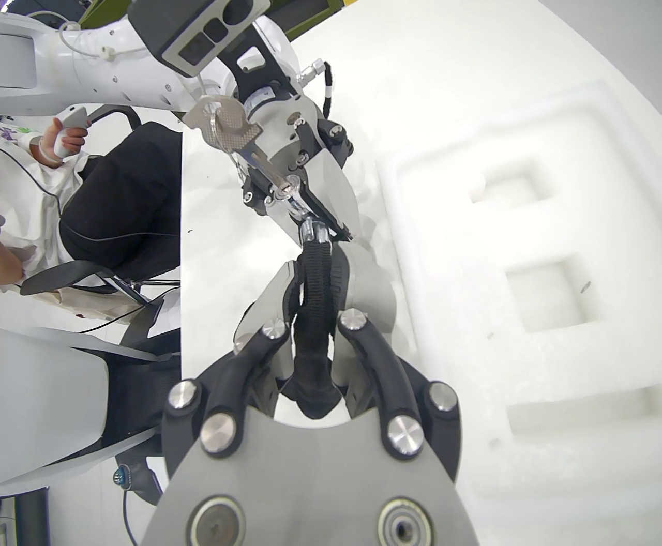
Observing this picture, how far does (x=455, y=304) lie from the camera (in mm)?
191

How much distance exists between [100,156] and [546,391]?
99.8cm

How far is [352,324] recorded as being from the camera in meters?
0.085

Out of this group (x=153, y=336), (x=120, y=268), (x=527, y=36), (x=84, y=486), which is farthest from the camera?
(x=84, y=486)

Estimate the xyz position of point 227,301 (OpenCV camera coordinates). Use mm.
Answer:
(-133, 53, 339)

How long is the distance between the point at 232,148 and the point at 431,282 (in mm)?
173

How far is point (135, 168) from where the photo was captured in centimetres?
46.9

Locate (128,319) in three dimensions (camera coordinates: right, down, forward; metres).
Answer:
(-0.642, 0.186, 0.785)

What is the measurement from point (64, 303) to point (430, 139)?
95.6 cm

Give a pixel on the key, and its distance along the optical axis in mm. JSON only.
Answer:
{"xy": [233, 129], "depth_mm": 104}

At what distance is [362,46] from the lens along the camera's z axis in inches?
13.82

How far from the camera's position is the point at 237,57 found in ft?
0.573

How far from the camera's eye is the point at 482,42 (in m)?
0.271

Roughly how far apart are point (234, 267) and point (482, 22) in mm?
460

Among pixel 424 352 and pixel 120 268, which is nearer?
pixel 424 352

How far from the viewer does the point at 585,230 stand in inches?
6.79

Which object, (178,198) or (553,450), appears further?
(178,198)

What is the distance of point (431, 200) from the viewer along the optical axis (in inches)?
8.62
